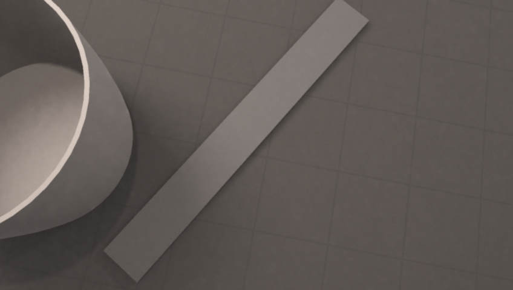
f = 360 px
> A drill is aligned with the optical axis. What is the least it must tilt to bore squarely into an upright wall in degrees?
78
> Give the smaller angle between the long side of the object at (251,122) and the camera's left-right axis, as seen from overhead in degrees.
49
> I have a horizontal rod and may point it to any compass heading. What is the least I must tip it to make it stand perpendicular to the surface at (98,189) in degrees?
5
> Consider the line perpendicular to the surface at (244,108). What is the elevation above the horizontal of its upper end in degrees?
90
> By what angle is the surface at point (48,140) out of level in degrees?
0
